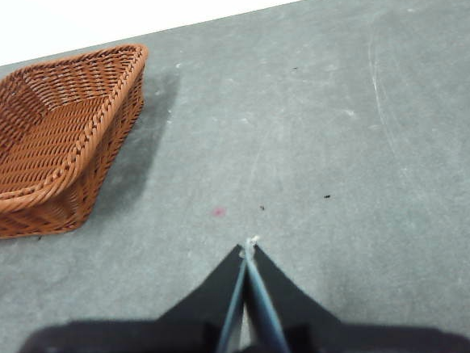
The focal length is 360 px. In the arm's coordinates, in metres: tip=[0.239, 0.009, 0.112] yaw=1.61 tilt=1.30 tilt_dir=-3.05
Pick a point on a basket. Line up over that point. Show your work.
Basket: pixel (52, 150)
Where the gripper would land: below the picture
Gap right in the picture ≈ -0.240 m
Gap up in the picture ≈ 0.257 m
Picture right, in the arm's axes = (cos(yaw), sin(yaw)) = (cos(1.61), sin(1.61)) = (-0.039, 0.999)
Picture up, in the arm's axes = (-sin(yaw), cos(yaw)) = (-0.999, -0.039)
Move = gap right * picture right + gap up * picture up = -0.240 * (-0.039, 0.999) + 0.257 * (-0.999, -0.039) = (-0.247, -0.250) m
Goal = tip + move = (0.239, 0.009) + (-0.247, -0.250) = (-0.008, -0.241) m
Distance to move = sqrt((-0.247)^2 + (-0.250)^2) = 0.351 m
Lined up before the move (within 0.02 m)? 0.351 >= 0.02, so no
